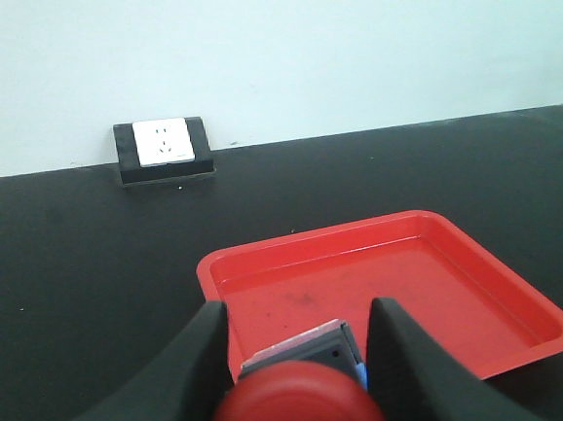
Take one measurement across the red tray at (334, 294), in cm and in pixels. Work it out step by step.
Actual size ≈ 35.2 cm
Endpoints: (205, 295), (541, 294)
Size in the image = √((541 − 205)² + (295 − 294)²) = 336 px
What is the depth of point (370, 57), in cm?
92.2
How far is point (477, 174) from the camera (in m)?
0.833
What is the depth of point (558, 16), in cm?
103.1
